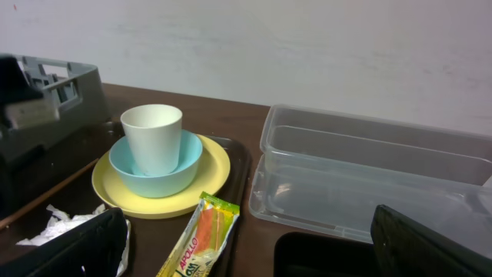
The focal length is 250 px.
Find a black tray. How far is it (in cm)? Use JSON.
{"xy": [156, 234], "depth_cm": 27.5}
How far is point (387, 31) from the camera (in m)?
0.490
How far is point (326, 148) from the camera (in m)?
0.375
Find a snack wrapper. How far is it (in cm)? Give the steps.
Pixel: (201, 245)
Edges: (183, 233), (220, 253)
Apparent size = √((220 − 183)² + (253 − 233)²) = 42 px
Physical size ≈ 4.3 cm
Distance = focal length × physical size / apparent size = 250 × 4.3 / 42 = 25.6 cm
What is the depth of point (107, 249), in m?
0.087
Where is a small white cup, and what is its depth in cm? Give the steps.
Pixel: (159, 158)
Edges: (127, 140), (180, 140)
Apparent size = 180 − 127 = 53 px
Physical size ≈ 6.3 cm
Distance = focal length × physical size / apparent size = 250 × 6.3 / 53 = 29.7 cm
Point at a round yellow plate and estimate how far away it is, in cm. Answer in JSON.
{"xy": [167, 207], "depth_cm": 30.6}
